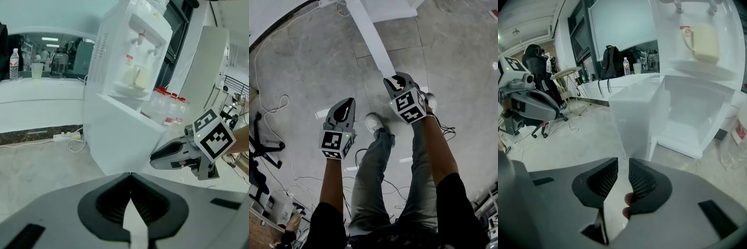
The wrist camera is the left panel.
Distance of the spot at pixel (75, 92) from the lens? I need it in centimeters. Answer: Roughly 52.4 centimeters
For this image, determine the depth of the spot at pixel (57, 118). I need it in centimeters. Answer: Roughly 53.4 centimeters
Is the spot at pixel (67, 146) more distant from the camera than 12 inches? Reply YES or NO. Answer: YES
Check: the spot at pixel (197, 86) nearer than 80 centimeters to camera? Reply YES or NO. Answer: NO
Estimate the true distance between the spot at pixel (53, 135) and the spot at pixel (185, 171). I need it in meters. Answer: Roughly 1.062 meters
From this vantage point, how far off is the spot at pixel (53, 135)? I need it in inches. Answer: Roughly 22.1 inches
